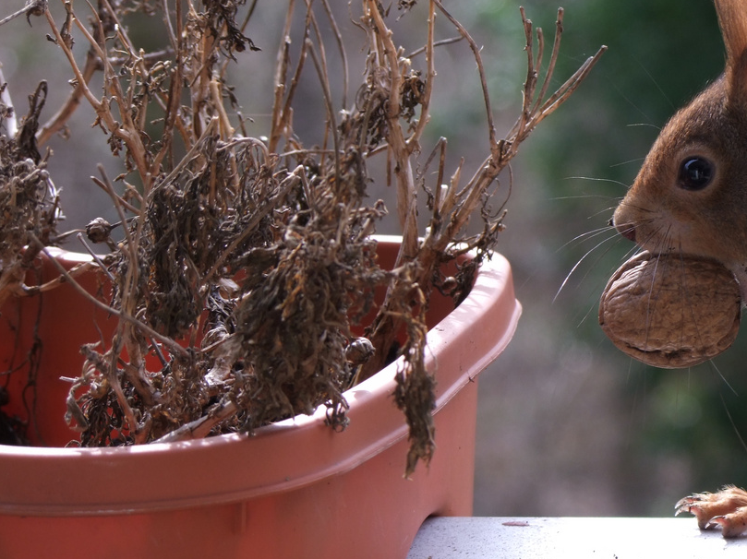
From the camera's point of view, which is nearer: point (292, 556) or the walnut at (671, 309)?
Point (292, 556)
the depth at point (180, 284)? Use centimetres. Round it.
43 centimetres
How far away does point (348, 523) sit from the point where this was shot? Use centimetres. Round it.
43 centimetres
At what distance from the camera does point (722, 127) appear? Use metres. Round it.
0.55 metres
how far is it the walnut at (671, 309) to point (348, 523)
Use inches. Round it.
5 inches
